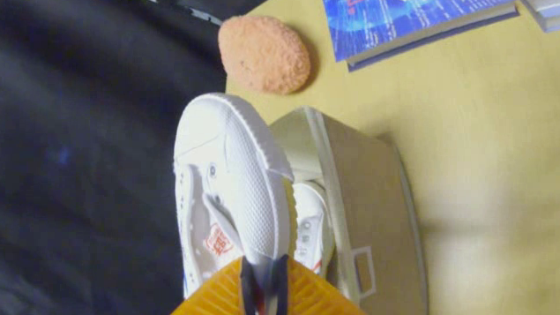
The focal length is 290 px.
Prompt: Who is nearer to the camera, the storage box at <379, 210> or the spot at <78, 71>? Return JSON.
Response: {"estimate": "storage box at <379, 210>"}

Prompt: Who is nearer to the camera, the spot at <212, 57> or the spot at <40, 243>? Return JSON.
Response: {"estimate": "spot at <40, 243>"}

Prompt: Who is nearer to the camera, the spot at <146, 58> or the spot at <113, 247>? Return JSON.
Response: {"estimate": "spot at <113, 247>"}

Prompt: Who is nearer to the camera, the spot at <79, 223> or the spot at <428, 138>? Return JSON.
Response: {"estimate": "spot at <428, 138>"}

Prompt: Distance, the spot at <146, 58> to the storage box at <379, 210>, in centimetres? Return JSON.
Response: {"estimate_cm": 64.7}

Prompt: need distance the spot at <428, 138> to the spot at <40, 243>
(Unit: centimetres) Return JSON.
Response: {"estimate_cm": 67.2}

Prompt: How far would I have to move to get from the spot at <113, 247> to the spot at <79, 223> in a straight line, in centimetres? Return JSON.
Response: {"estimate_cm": 9.4}

